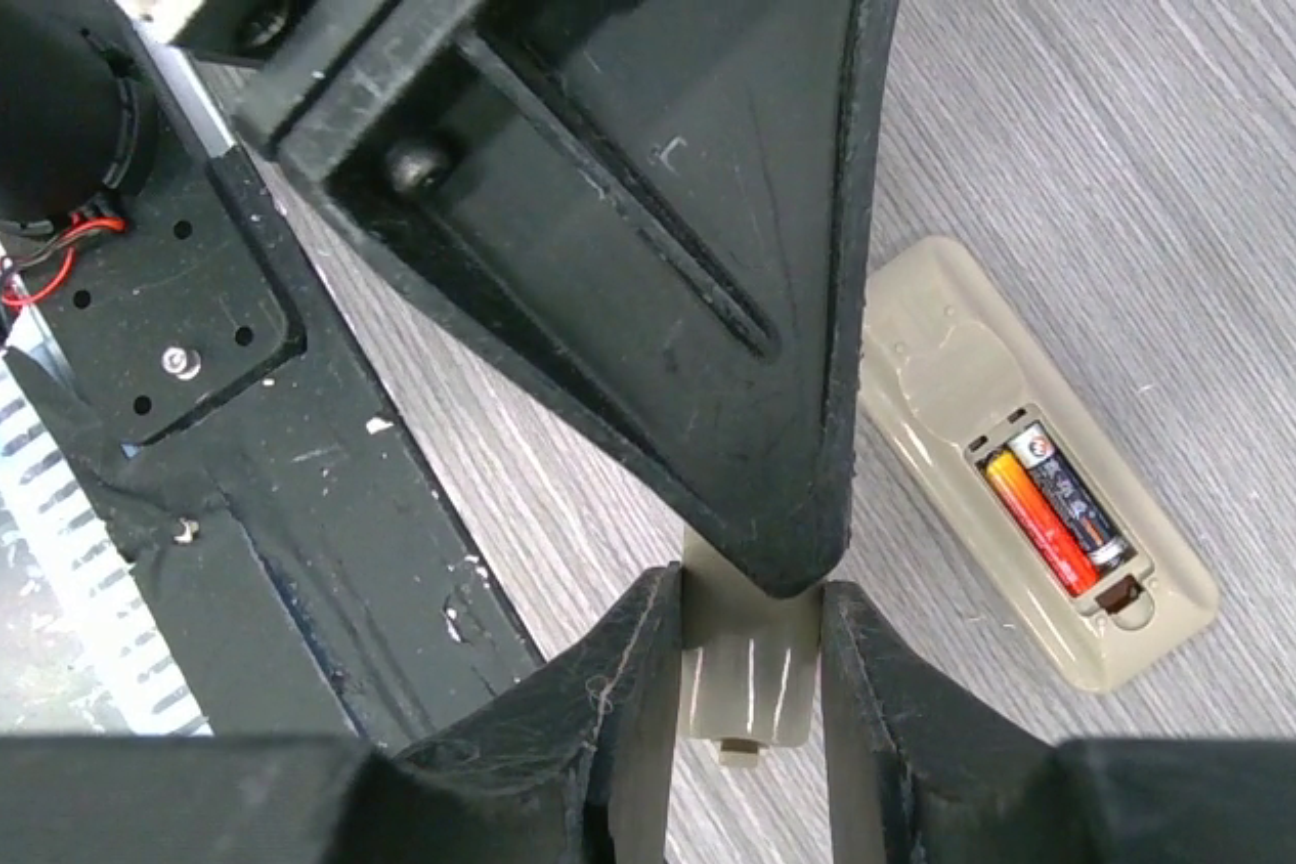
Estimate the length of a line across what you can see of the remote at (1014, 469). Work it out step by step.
Real size ≈ 4.8 cm
Opposite edges: (947, 520), (1089, 413)
Size in pixels = √((1089 − 947)² + (520 − 413)²) = 178 px
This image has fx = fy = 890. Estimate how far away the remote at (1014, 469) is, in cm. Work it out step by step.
Distance = focal length × real size / size in pixels = 890 × 4.8 / 178 = 24.0 cm
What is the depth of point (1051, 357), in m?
0.259
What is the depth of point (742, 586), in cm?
14.4
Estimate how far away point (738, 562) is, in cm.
12.9
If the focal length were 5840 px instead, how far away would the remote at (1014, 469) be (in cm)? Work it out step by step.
Distance = focal length × real size / size in pixels = 5840 × 4.8 / 178 = 157.5 cm
